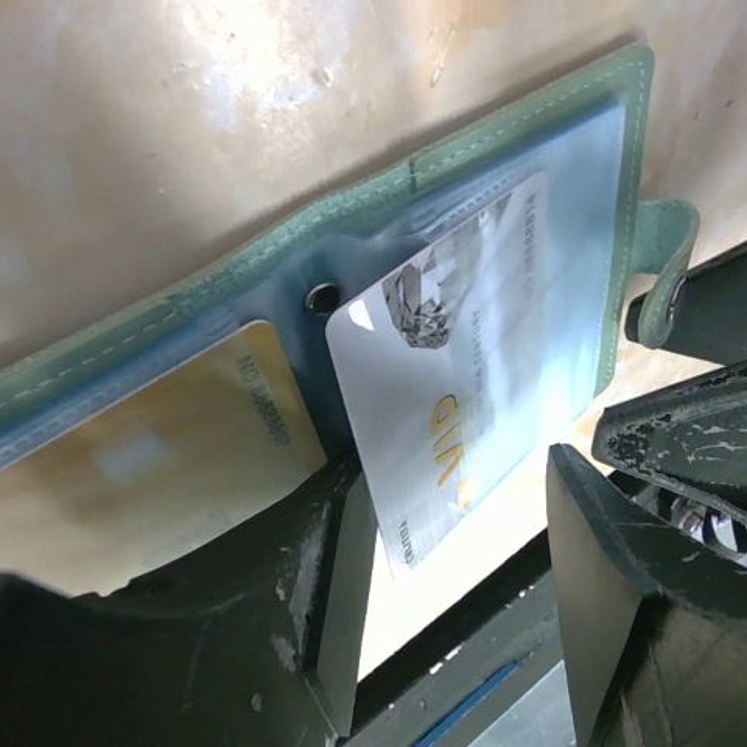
Operator: Splitting the photo into two halves along a vertical line through the gripper, is the credit card seen at (196, 452) missing from the left or right part?
Robot: Right
Operator: If a curtain were drawn across the photo starting from the right edge, would the credit card seen at (196, 452) be hidden before the centre is?
Robot: No
